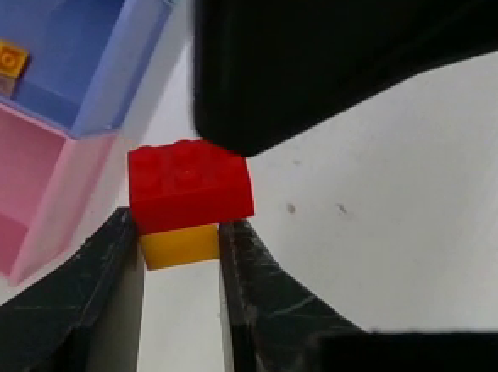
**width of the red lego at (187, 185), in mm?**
23 millimetres

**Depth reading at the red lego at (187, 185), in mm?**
129 millimetres

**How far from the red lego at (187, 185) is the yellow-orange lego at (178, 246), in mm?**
14 millimetres

